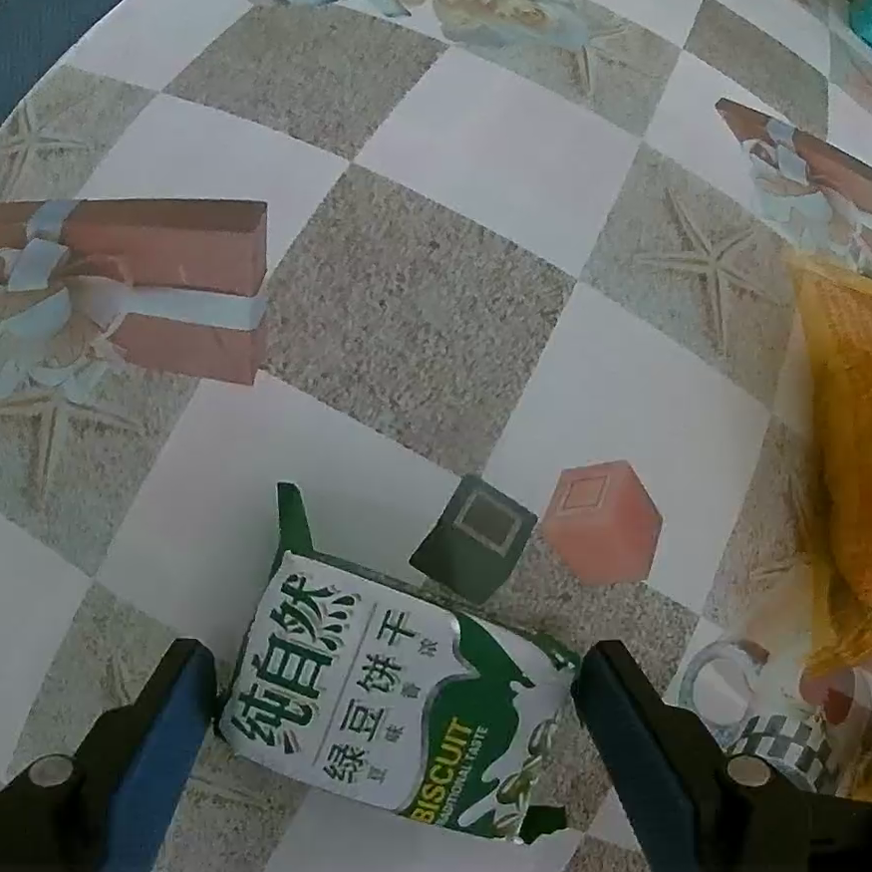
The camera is 13 cm above the work surface.
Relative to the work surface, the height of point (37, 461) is 0 cm.
